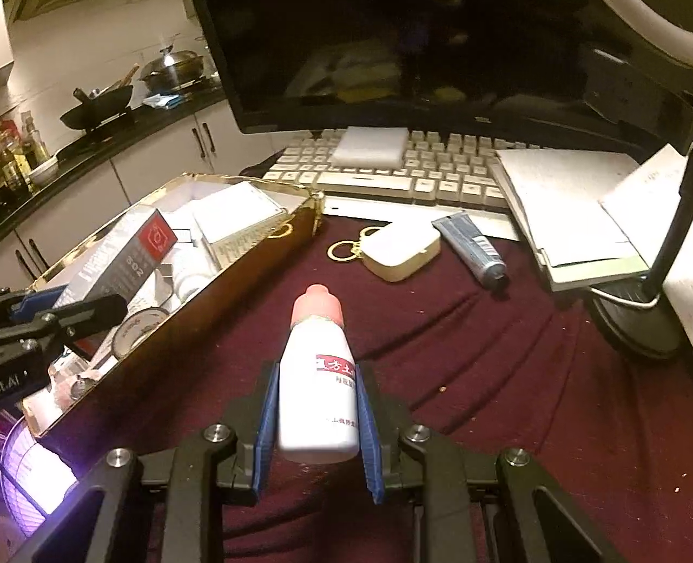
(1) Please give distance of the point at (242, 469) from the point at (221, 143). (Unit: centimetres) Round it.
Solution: 136 cm
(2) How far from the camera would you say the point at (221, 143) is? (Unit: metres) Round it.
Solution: 1.19 m
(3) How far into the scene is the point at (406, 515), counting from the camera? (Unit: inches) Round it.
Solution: 5 in
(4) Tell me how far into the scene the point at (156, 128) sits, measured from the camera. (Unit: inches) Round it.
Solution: 36 in
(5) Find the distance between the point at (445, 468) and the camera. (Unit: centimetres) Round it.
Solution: 6 cm
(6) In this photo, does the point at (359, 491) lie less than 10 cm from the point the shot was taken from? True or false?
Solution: false
